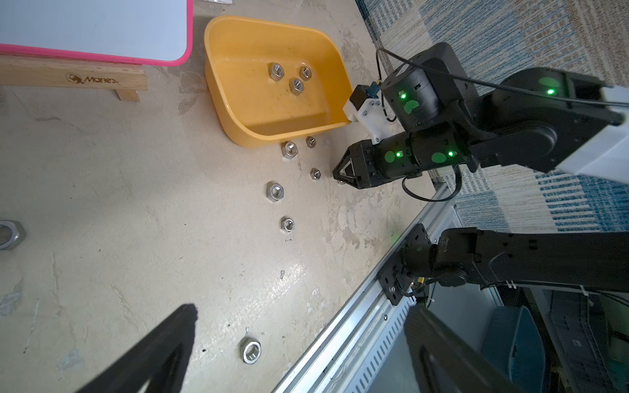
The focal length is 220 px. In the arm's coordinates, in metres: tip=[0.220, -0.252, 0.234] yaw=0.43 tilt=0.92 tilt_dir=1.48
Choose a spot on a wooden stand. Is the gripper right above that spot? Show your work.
Wooden stand: pixel (68, 76)
Going straight down, the gripper lands at: (207, 280)
Error right in the image ≈ -0.147 m
Error up in the image ≈ 0.170 m
Image right, in the arm's axes = (cos(yaw), sin(yaw)) = (cos(0.43), sin(0.43)) = (0.909, 0.417)
Image up, in the arm's axes = (-sin(yaw), cos(yaw)) = (-0.417, 0.909)
Move = error right · image right + error up · image up = -0.147 · (0.909, 0.417) + 0.170 · (-0.417, 0.909) = (-0.205, 0.093) m
Target = tip + move = (0.220, -0.252) + (-0.205, 0.093) = (0.015, -0.159) m
Length of the move = √((-0.205)² + 0.093²) = 0.225 m
Lined up (within 0.02 m)? 0.225 ≥ 0.02, so no
